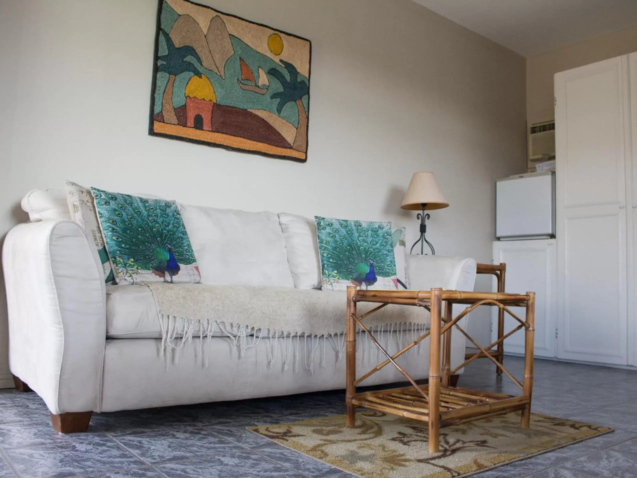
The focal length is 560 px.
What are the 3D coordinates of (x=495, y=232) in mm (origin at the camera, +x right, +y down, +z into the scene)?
(1440, -55, 4521)

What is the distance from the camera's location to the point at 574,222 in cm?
388

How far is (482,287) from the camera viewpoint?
4298mm

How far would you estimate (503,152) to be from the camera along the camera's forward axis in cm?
468

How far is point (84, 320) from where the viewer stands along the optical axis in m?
1.60

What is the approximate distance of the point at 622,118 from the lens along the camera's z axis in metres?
3.69

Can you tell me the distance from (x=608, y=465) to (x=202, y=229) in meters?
1.74

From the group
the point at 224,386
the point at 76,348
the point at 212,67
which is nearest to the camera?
the point at 76,348

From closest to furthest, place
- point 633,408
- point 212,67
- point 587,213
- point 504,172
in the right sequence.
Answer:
1. point 633,408
2. point 212,67
3. point 587,213
4. point 504,172

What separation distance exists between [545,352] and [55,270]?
3.44m

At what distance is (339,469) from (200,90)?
2100mm

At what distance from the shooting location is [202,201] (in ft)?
9.50

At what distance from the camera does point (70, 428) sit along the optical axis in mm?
1639

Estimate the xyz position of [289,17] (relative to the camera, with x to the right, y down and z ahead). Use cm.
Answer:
(-17, -130, 329)

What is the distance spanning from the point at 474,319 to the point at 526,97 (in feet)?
6.92

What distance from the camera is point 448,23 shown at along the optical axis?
430cm

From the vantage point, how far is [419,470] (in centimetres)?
137

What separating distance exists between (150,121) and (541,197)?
2841 mm

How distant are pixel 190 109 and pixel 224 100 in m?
0.20

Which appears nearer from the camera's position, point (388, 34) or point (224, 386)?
point (224, 386)

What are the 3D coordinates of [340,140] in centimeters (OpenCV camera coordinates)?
(14, -62, 351)

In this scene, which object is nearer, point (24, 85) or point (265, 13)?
point (24, 85)

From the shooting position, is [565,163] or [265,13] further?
[565,163]
